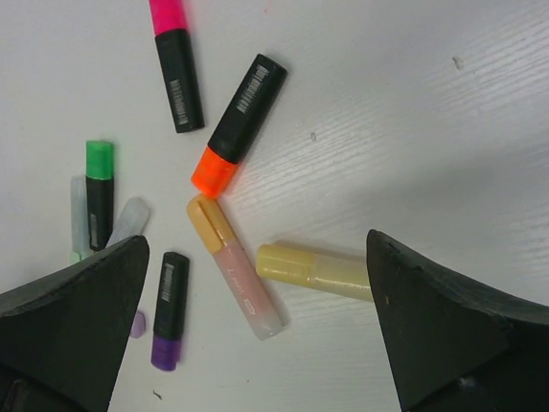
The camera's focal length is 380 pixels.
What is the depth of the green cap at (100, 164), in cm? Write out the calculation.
Real size ≈ 3.4 cm
Opposite edges: (100, 141), (100, 179)
Apparent size = 179 - 141 = 38 px
Distance = focal length × real size / apparent size = 380 × 3.4 / 38 = 34.0 cm
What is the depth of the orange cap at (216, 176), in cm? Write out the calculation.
Real size ≈ 2.5 cm
Opposite edges: (197, 165), (227, 183)
Apparent size = √((227 - 197)² + (183 - 165)²) = 35 px
Distance = focal length × real size / apparent size = 380 × 2.5 / 35 = 27.1 cm
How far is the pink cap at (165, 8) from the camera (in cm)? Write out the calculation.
Real size ≈ 2.3 cm
Opposite edges: (152, 12), (181, 5)
Apparent size = √((181 - 152)² + (12 - 5)²) = 30 px
Distance = focal length × real size / apparent size = 380 × 2.3 / 30 = 29.1 cm
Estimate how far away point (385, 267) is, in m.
0.125
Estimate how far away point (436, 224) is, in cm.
21.9
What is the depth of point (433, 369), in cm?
8.8
